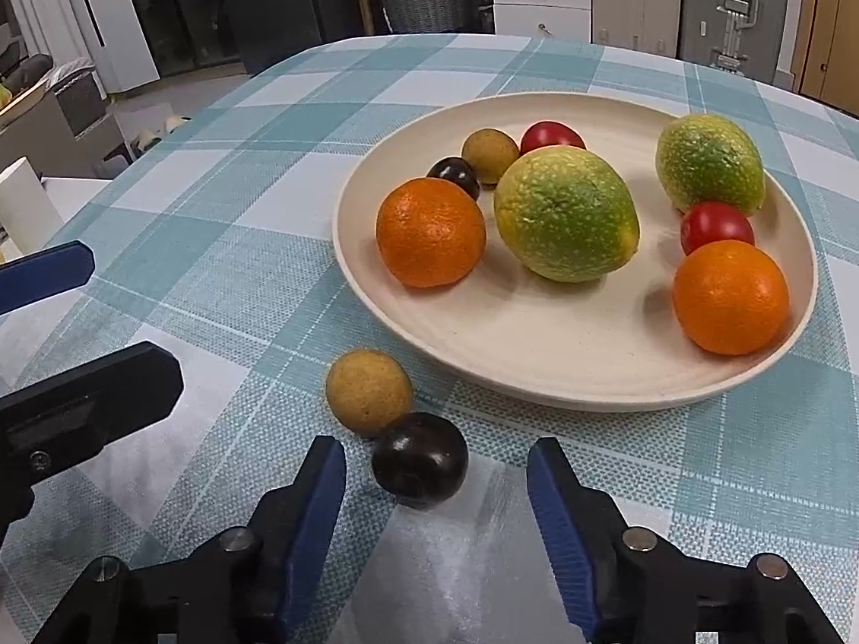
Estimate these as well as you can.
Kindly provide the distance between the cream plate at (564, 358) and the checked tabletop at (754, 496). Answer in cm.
8.0 cm.
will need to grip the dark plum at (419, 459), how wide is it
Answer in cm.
2.5 cm.
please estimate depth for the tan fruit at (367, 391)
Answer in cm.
13.2 cm.
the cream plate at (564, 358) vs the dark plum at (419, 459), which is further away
The cream plate.
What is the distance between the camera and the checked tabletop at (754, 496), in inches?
4.5 in.
